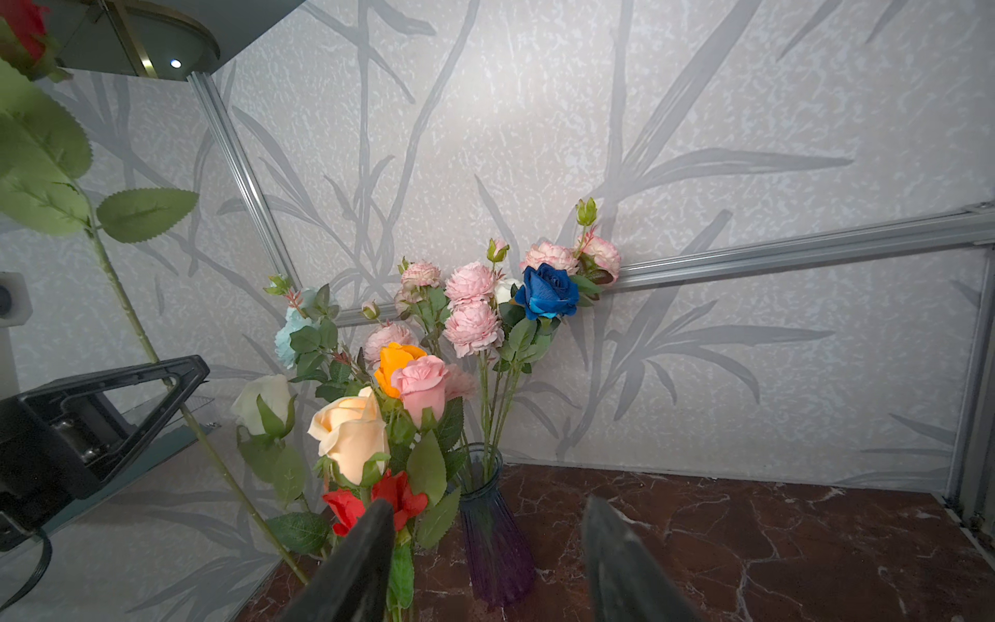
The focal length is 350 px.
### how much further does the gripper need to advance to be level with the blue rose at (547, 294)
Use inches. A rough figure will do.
approx. 12in

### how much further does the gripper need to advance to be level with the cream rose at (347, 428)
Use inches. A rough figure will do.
approx. 4in

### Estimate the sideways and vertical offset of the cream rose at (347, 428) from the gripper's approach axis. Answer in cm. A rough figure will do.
left 9cm, then down 8cm

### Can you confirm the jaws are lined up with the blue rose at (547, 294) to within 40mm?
no

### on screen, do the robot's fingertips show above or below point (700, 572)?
above

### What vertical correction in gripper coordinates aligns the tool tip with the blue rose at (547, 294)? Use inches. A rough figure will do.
down 3in

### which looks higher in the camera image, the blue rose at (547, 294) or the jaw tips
the blue rose at (547, 294)

